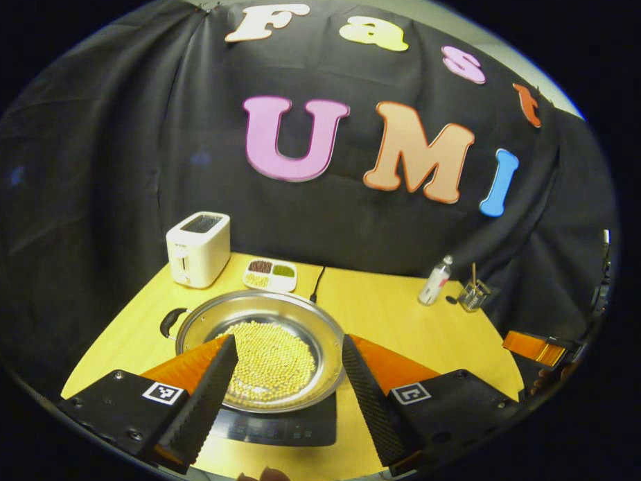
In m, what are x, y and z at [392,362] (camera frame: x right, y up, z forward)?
(0.042, -0.074, 0.099)

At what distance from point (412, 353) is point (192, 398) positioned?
1.782ft

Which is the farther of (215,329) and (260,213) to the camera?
(260,213)

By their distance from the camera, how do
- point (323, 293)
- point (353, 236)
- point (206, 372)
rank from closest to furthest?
point (206, 372) → point (323, 293) → point (353, 236)

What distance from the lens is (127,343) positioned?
27.9cm

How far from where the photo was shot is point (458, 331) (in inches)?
21.17

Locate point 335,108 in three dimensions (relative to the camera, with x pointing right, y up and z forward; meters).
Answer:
(0.056, 0.414, 0.514)

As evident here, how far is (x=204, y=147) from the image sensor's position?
0.559 meters

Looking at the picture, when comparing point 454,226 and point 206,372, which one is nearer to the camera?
point 206,372

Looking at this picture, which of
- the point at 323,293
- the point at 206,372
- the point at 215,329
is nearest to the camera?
the point at 206,372

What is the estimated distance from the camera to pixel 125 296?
537mm

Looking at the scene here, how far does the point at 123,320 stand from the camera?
32.3 centimetres

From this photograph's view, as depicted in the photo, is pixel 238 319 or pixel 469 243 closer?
pixel 238 319

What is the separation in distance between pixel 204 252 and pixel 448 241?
803mm

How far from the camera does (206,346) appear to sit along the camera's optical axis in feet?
0.356

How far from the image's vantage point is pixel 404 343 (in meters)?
0.480

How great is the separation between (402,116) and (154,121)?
753mm

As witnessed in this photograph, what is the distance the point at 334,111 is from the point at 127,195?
678mm

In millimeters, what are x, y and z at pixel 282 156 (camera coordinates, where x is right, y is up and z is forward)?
(-103, 276, 589)

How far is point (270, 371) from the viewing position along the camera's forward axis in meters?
0.312

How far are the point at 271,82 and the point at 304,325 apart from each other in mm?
722

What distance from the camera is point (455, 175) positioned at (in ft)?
1.957

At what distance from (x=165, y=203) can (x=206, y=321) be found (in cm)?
54.1
